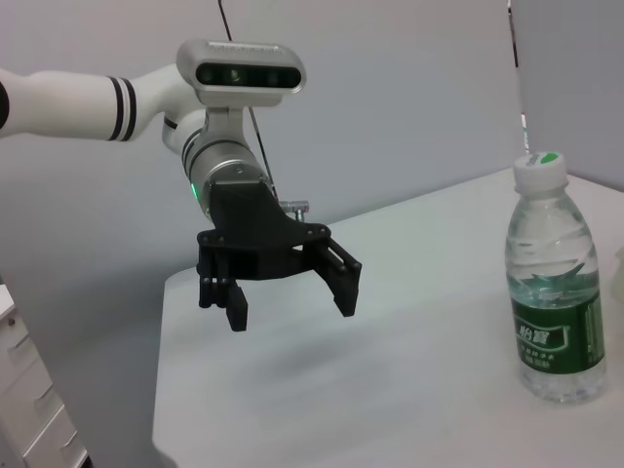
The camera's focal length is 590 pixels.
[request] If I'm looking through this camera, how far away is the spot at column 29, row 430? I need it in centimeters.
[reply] 151.5
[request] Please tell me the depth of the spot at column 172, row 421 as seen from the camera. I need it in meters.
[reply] 0.531
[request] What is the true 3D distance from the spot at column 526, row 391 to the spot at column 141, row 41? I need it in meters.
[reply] 0.633
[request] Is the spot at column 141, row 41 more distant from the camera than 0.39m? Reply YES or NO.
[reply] YES
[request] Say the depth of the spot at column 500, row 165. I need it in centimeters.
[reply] 95.0
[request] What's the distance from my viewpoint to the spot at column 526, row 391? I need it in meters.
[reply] 0.457
